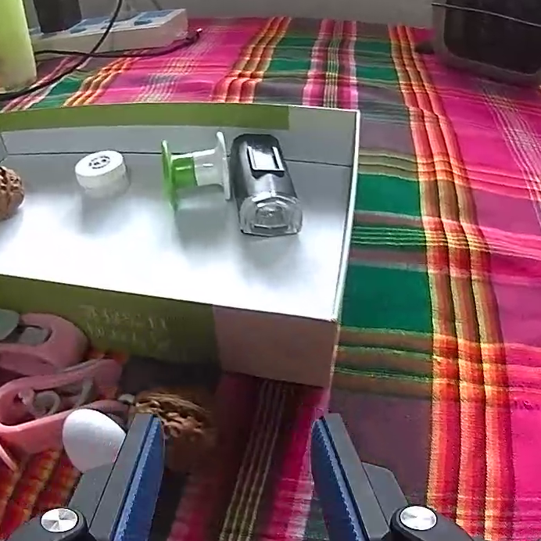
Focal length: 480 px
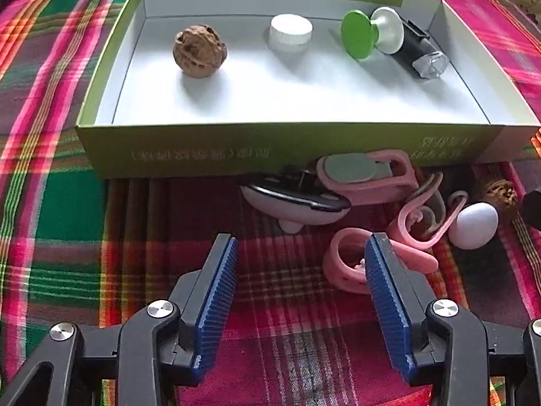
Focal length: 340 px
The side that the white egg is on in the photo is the right.
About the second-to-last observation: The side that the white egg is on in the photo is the left.
